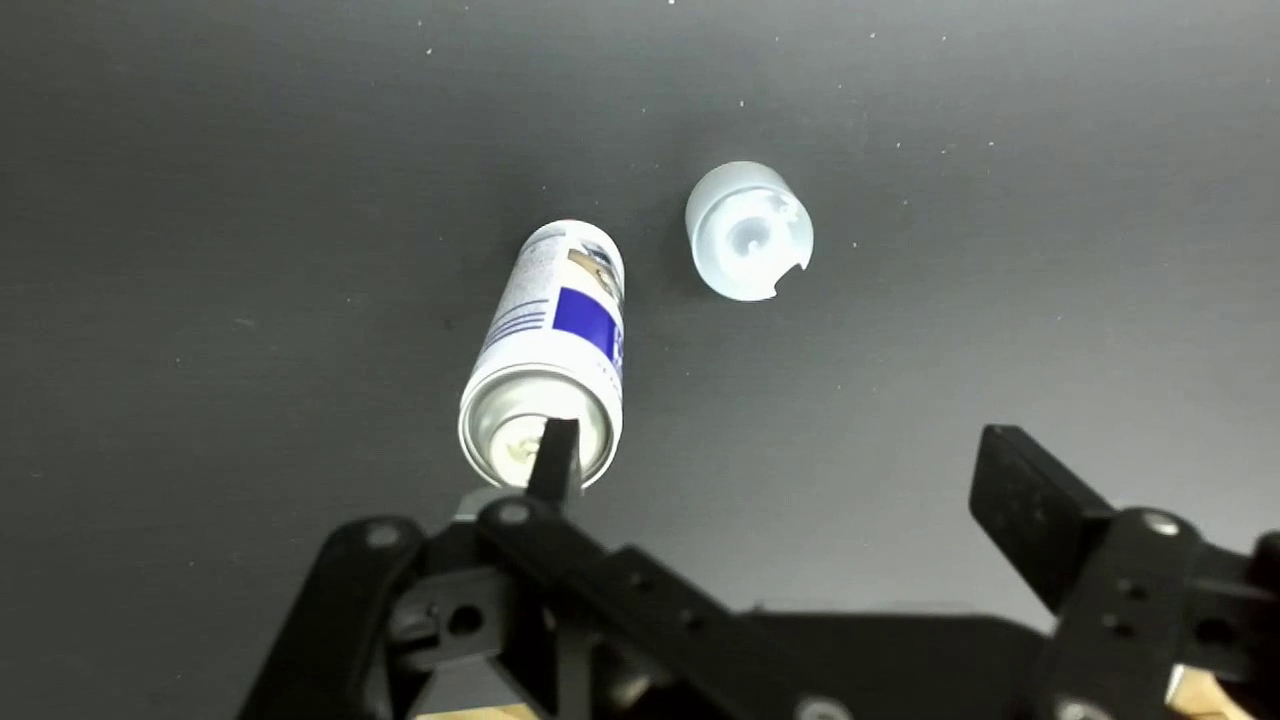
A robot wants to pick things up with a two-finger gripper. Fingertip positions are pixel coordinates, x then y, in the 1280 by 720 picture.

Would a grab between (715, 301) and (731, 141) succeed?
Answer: Yes

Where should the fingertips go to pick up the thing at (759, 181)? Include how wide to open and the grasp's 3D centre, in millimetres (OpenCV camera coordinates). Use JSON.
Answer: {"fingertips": [[675, 258], [816, 190]], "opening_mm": 81, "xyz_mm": [53, -73, 386]}

